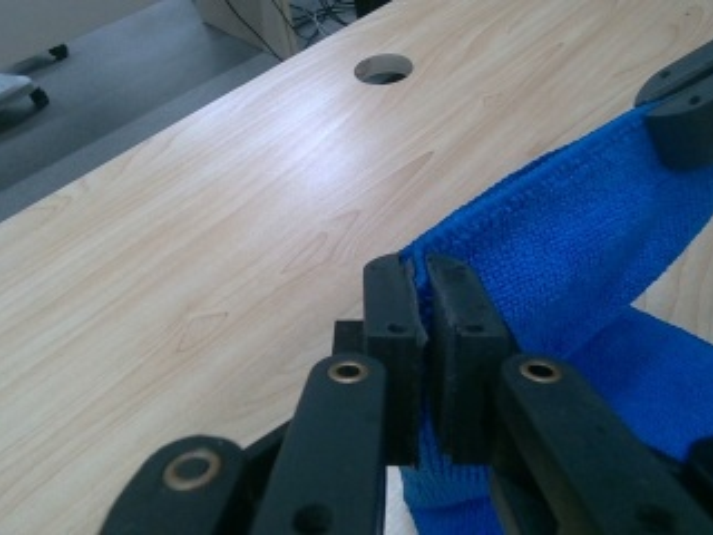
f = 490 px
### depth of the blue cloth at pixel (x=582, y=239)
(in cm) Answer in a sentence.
The picture puts the blue cloth at pixel (x=582, y=239) at a depth of 12.7 centimeters.

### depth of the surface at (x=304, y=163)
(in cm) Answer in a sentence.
The picture puts the surface at (x=304, y=163) at a depth of 33.5 centimeters.

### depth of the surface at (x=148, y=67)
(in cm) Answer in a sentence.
The picture puts the surface at (x=148, y=67) at a depth of 169.3 centimeters.

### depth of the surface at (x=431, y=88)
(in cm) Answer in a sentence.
The picture puts the surface at (x=431, y=88) at a depth of 37.7 centimeters.

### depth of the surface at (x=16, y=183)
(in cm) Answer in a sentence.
The picture puts the surface at (x=16, y=183) at a depth of 135.8 centimeters.

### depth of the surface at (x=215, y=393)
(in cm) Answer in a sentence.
The picture puts the surface at (x=215, y=393) at a depth of 23.1 centimeters.

